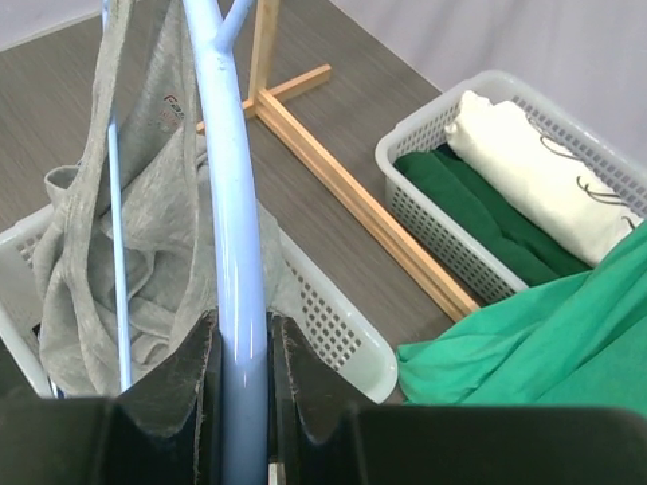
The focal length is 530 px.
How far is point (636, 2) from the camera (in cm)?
55.1
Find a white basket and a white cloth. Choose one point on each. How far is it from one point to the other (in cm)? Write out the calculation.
White basket: at (419, 132), depth ≈ 64.1 cm
White cloth: at (538, 176), depth ≈ 60.1 cm
Difference in the image plane ≈ 14.0 cm
Depth difference = 64.1 - 60.1 = 4.0 cm
Straight-line distance = sqrt(difference in the image plane^2 + depth difference^2) = sqrt(14.0^2 + 4.0^2) = 14.6 cm
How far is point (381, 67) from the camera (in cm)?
82.5
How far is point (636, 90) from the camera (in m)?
0.594
